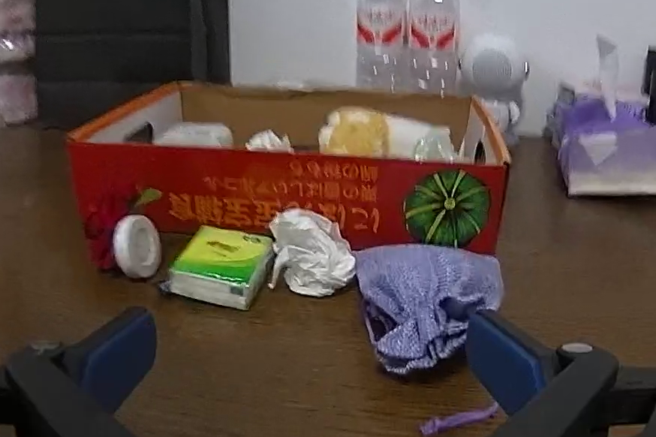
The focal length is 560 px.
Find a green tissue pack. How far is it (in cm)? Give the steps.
Position in the image: (222, 266)
Endpoints: (178, 255), (266, 278)
Size in pixels = √((266 - 178)² + (278 - 255)²) = 91 px
Real size ≈ 5.6 cm
Depth = focal length × real size / size in pixels = 560 × 5.6 / 91 = 34.5 cm
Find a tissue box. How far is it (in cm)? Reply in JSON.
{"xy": [609, 149], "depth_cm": 45.7}
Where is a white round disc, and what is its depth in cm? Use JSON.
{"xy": [137, 247], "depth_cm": 34.5}
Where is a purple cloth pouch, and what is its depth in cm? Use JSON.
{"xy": [425, 300], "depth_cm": 25.9}
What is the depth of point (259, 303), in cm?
32.8
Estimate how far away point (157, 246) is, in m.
0.36
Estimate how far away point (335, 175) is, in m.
0.37
